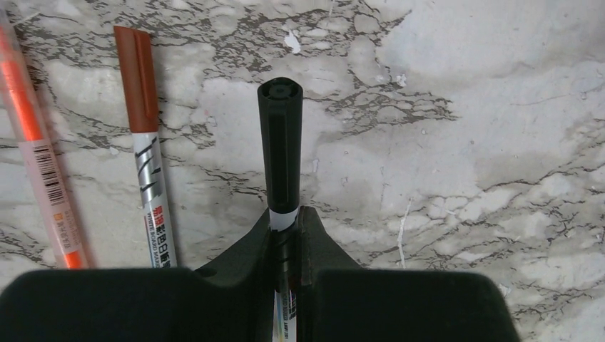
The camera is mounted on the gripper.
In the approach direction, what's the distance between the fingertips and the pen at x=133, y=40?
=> 3.2 centimeters ahead.
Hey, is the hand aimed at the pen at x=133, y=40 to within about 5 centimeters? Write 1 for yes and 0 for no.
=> 0
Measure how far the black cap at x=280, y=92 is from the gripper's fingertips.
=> 7.9 centimeters in a straight line.
